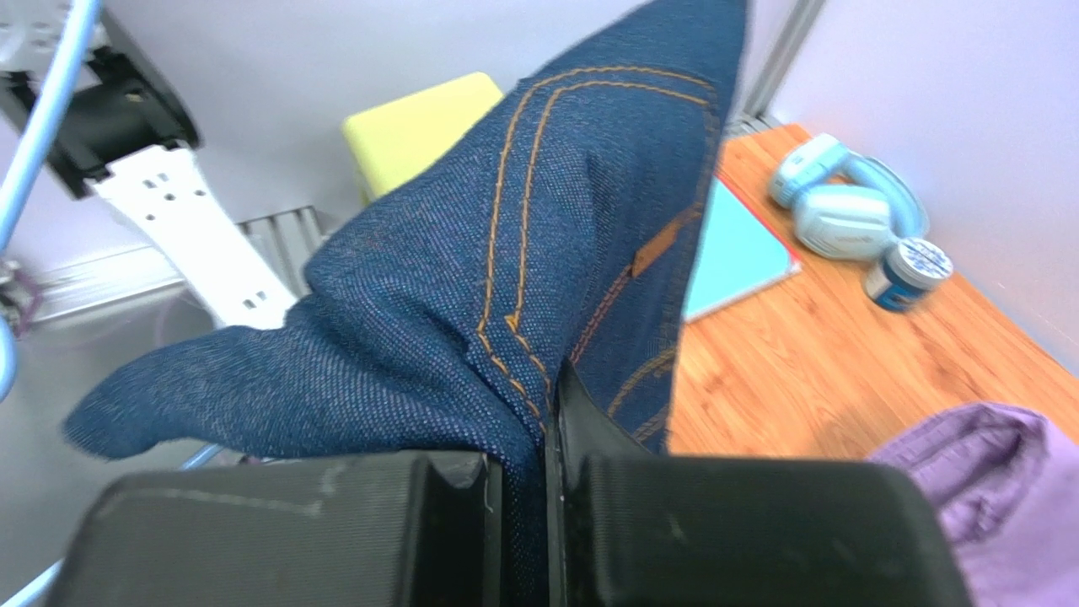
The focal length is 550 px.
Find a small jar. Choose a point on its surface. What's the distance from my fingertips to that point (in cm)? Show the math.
Where the fingertips would meet: at (530, 364), depth ≈ 14.9 cm
Small jar: at (912, 268), depth ≈ 62.2 cm
Ahead = object depth - fingertip depth = 62.2 - 14.9 = 47.3 cm
Right of the fingertips ≈ 44.0 cm
Down from the fingertips ≈ -5.6 cm
Total distance = √(ahead² + right² + down²) = √(47.3² + 44.0² + (-5.6)²) = 64.8 cm
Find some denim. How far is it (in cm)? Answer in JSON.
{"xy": [507, 268], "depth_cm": 10.3}
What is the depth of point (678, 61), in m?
0.142
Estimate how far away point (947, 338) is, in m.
0.658
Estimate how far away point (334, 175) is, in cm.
63.9
